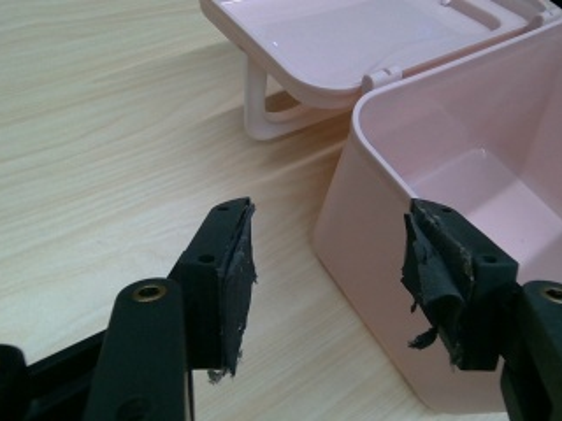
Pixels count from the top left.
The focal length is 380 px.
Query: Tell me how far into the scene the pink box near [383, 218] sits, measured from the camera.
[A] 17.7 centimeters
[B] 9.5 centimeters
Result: A
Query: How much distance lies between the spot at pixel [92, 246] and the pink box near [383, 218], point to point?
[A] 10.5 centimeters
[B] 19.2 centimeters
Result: B
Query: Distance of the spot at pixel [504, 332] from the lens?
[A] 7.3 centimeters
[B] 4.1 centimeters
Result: A
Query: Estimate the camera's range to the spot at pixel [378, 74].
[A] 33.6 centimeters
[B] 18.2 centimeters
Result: B
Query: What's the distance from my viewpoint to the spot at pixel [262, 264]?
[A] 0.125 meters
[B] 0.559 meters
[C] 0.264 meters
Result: C
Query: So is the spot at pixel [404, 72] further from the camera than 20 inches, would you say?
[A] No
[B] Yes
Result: A
